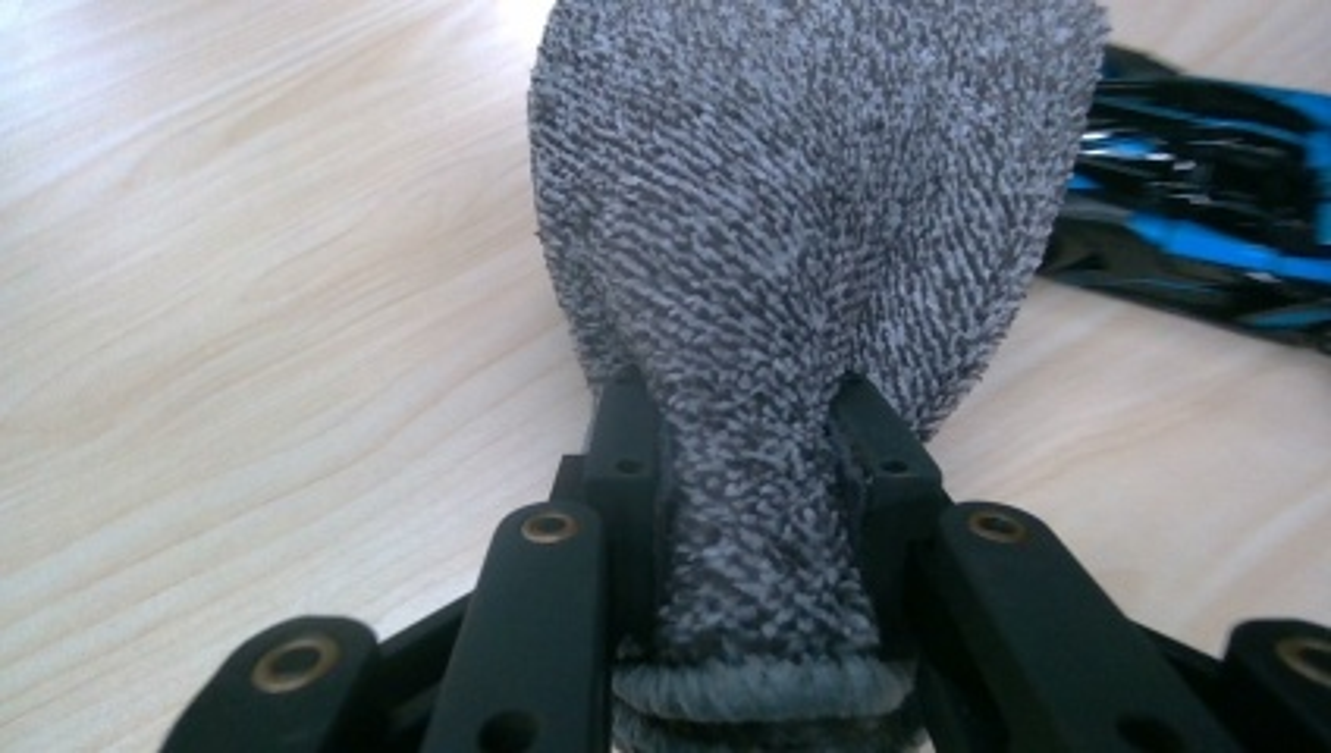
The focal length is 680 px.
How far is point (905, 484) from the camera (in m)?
0.070
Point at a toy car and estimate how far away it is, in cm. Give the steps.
Position in the image: (1194, 218)
Edge pixels: (1186, 307), (1246, 86)
Span in the image = sqrt((1246 - 1186)^2 + (307 - 86)^2) = 229 px
Real span ≈ 5.7 cm
Distance = focal length * real span / span in the image = 680 * 5.7 / 229 = 16.9 cm
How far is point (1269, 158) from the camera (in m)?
0.165
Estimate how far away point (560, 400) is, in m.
0.185
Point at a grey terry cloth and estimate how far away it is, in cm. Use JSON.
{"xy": [802, 152], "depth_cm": 9.0}
